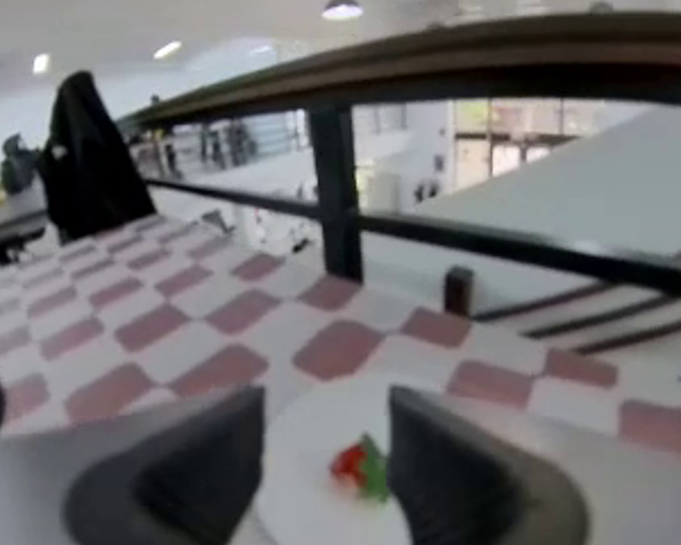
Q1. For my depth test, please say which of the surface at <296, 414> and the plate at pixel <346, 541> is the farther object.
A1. The surface at <296, 414>

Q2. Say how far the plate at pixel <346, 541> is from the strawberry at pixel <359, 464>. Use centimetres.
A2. 4.4 cm

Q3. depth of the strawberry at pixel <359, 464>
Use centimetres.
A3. 19.3 cm

